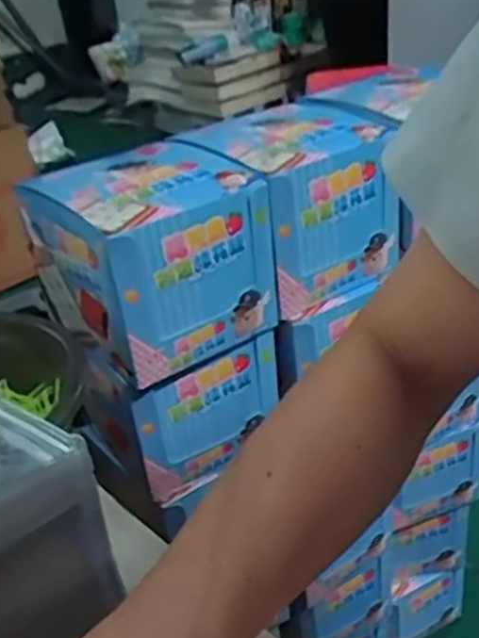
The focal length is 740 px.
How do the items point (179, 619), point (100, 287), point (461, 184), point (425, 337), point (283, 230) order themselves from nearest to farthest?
point (179, 619) < point (461, 184) < point (425, 337) < point (100, 287) < point (283, 230)

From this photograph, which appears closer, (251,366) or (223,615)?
(223,615)

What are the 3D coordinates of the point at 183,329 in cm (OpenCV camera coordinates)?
(-4.5, 0.9, 60.7)

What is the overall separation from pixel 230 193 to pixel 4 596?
381mm

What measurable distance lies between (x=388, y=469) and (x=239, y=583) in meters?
0.10

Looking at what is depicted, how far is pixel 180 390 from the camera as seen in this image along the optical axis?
2.105 feet

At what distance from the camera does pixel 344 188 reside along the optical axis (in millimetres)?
677

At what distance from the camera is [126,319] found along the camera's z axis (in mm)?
568

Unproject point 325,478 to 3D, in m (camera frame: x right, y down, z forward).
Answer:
(0.038, 0.070, 0.321)

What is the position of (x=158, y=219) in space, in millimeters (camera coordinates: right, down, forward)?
(-59, -72, 569)

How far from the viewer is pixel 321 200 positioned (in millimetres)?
663

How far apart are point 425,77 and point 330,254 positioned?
9.91 inches

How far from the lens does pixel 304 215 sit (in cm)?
65.5

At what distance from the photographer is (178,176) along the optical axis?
622mm

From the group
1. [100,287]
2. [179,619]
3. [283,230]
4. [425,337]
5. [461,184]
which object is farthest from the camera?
[283,230]

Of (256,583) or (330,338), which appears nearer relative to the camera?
(256,583)

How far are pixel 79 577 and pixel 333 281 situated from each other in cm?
43.3

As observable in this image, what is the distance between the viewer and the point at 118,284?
559 mm

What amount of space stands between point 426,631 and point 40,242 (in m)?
0.83

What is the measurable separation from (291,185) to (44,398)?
10.39 inches

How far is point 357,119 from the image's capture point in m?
0.72

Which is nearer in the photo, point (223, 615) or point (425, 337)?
point (223, 615)

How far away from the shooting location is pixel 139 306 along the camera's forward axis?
22.47 inches
